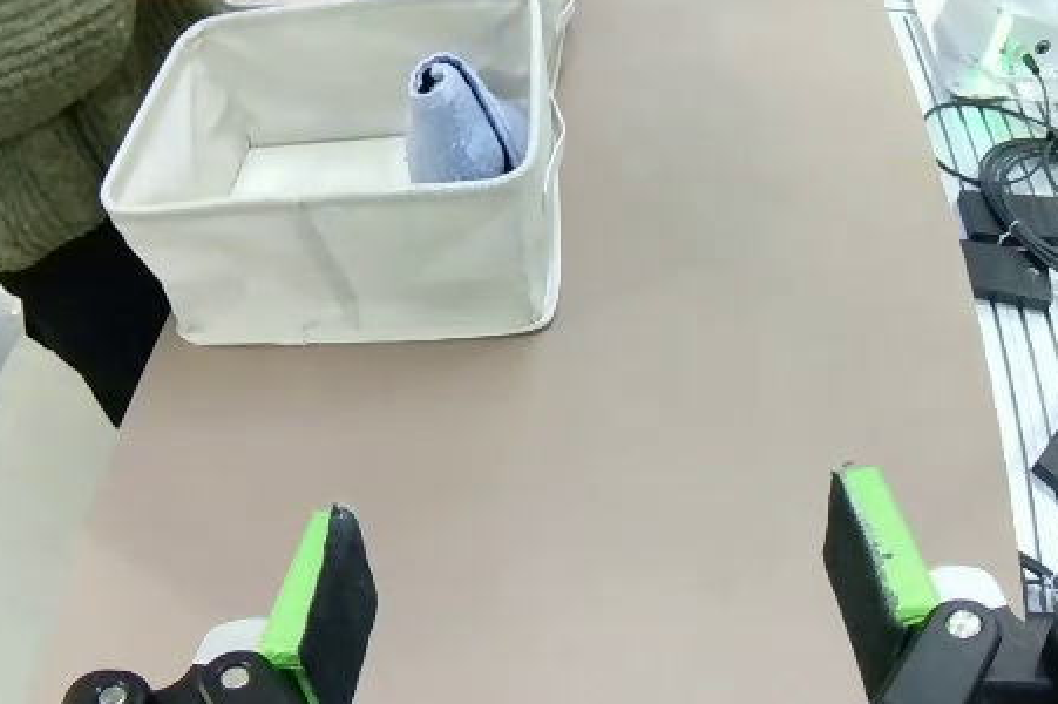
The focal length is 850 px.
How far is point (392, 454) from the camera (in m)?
0.529
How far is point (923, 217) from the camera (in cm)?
61.3
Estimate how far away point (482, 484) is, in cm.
51.0
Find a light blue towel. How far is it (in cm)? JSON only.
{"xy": [465, 134], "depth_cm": 48.7}
